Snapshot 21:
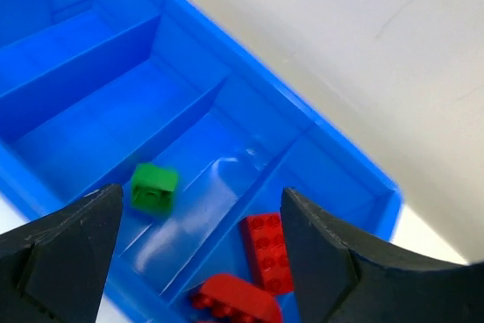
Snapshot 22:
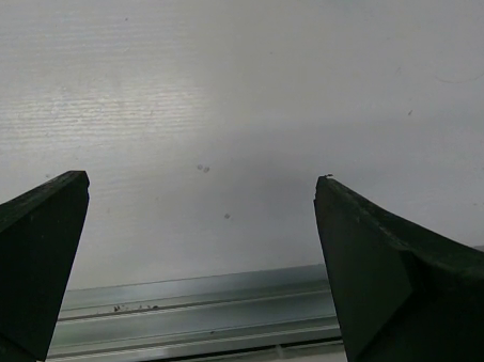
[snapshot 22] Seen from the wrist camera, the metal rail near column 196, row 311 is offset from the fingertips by 1 cm to the left.
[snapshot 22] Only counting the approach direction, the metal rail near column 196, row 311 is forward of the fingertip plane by 2 cm.
